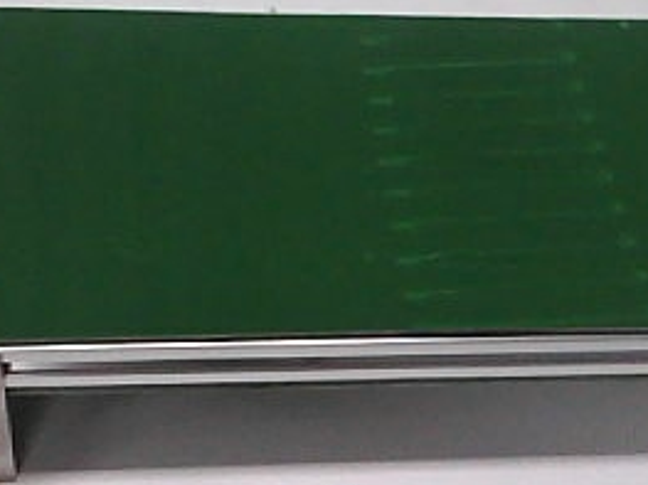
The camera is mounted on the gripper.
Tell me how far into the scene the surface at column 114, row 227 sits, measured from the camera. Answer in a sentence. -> The z-distance from the camera to the surface at column 114, row 227 is 375 millimetres.
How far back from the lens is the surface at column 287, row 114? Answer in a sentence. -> The surface at column 287, row 114 has a depth from the camera of 415 millimetres.
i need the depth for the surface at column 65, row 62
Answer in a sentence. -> The camera depth at the surface at column 65, row 62 is 422 millimetres.
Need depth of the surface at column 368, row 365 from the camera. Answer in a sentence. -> Seen from the camera, the surface at column 368, row 365 lies at a depth of 364 millimetres.
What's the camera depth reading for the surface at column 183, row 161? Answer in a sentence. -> The surface at column 183, row 161 has a depth from the camera of 397 millimetres.
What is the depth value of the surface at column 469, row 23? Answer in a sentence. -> The distance between the camera and the surface at column 469, row 23 comes out to 455 millimetres.
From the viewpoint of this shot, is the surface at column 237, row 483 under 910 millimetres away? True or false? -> True.
